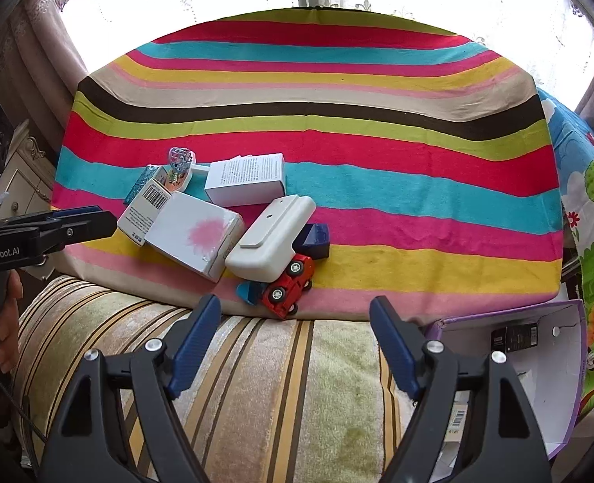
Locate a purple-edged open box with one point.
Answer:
[542,364]

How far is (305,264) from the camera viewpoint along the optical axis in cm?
19.8

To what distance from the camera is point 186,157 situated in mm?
262

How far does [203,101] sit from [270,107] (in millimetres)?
149

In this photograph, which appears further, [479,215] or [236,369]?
[479,215]

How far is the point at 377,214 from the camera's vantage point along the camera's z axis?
0.244m

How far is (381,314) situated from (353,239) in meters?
0.142

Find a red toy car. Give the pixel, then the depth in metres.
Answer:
(288, 288), 0.187 metres

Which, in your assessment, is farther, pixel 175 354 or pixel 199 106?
pixel 199 106

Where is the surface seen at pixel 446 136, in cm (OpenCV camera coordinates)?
(24.0, -16.5, 30.5)

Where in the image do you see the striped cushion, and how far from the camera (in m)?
[272, 399], 0.122 m

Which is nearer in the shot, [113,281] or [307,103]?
[113,281]

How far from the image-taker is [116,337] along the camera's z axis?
0.492ft

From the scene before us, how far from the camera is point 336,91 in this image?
1.224 feet

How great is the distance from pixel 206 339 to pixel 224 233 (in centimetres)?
13.1

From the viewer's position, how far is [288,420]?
0.111m

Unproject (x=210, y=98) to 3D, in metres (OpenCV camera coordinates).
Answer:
(-0.169, -0.278, 0.389)

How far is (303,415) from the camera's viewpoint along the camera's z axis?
114mm

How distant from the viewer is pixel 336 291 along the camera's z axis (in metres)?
0.213

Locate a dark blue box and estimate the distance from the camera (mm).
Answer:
[313, 239], 209 mm

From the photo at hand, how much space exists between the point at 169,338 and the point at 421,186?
0.954 feet
